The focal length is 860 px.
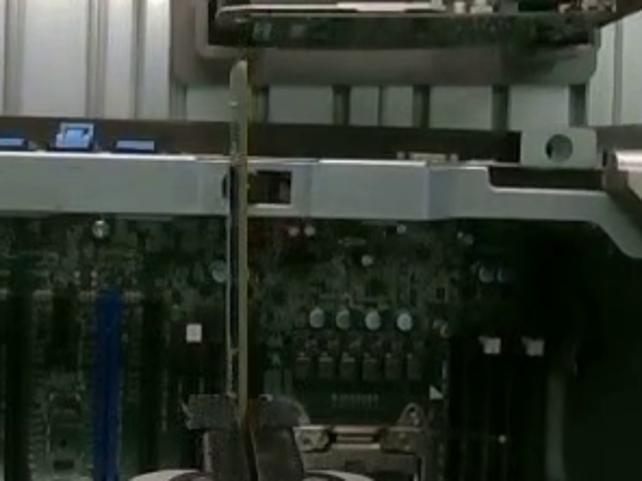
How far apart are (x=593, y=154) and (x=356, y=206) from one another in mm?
82

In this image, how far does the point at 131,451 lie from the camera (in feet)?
1.300

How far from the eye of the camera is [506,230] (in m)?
0.421

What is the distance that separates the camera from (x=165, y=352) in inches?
15.54

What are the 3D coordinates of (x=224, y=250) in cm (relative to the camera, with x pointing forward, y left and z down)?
(39.6, 4.5, 0.4)

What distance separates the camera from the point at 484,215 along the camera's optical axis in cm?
27.6

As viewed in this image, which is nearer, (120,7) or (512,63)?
(120,7)

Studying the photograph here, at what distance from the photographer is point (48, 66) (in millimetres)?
389

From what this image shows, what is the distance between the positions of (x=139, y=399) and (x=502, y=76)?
233 mm

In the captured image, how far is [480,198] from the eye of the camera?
275mm

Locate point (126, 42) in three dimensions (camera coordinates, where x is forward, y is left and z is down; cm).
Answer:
(39.5, 9.2, -9.5)

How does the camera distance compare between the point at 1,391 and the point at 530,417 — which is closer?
the point at 1,391

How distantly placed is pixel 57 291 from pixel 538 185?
0.219m

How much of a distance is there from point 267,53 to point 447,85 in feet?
0.305

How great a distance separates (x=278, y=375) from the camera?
15.99 inches

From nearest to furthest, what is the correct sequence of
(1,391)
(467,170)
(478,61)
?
(467,170) → (1,391) → (478,61)

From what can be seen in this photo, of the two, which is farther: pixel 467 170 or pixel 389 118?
pixel 389 118

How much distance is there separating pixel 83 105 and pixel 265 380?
0.510ft

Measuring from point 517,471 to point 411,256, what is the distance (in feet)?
0.376

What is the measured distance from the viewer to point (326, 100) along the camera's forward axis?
420mm

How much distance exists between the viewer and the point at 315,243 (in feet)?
1.316

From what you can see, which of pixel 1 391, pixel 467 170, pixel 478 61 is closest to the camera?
pixel 467 170

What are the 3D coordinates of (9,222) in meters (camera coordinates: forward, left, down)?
(0.376, 0.142, -0.008)
